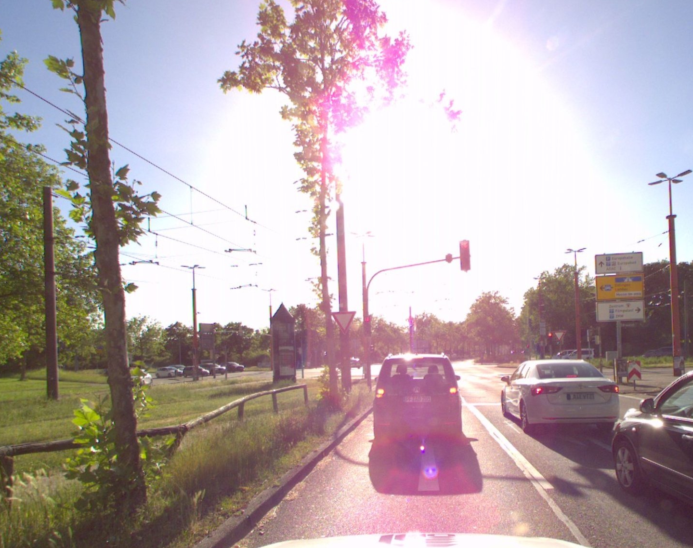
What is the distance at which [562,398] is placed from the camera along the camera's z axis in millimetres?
7993

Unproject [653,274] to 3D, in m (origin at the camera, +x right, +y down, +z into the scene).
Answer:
(42.47, -0.25, 60.33)

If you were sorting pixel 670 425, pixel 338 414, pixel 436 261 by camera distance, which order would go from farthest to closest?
pixel 436 261, pixel 338 414, pixel 670 425

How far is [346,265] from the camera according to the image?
51.6ft

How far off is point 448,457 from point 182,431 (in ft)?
12.2

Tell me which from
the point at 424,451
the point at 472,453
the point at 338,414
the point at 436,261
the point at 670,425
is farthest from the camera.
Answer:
the point at 436,261

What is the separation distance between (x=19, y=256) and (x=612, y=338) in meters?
68.2

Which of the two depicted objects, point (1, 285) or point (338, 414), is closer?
point (338, 414)

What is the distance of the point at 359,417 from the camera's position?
35.4ft

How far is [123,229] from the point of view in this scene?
15.6 ft

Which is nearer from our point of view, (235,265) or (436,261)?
(436,261)

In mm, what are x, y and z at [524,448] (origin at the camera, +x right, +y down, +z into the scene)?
(2907, 2778, 6963)

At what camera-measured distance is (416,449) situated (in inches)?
293

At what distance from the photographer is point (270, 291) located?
251ft

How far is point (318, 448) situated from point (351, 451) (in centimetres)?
63

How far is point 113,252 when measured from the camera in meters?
4.61

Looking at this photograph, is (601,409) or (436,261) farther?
(436,261)

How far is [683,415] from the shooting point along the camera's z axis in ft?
12.2

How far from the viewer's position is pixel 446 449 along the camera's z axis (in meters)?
7.29

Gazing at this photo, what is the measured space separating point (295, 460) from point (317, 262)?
312 inches

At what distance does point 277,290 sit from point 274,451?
231 feet

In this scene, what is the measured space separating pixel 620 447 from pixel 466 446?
9.86 ft

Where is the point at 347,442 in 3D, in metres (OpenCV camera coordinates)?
(0.03, 3.00, 8.18)
